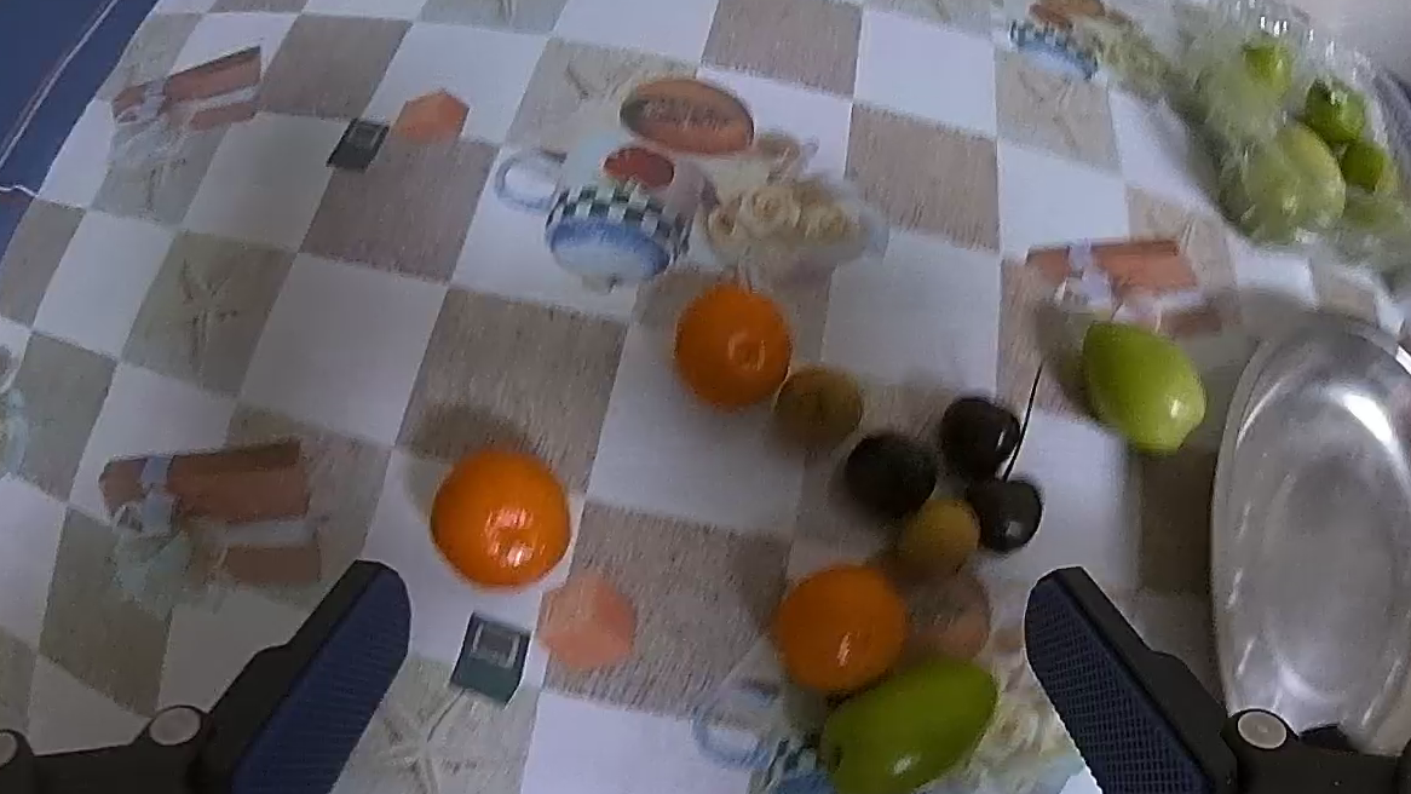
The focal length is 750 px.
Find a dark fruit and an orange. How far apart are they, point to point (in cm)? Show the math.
Dark fruit: at (890, 472), depth ≈ 22.1 cm
Orange: at (500, 516), depth ≈ 19.4 cm
Difference in the image plane ≈ 11.2 cm
Depth difference = 22.1 − 19.4 = 2.7 cm
Straight-line distance = √(difference in the image plane² + depth difference²) = √(11.2² + 2.7²) = 11.5 cm
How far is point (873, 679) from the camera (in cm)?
19.5
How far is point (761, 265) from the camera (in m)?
0.268
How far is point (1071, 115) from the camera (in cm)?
31.5
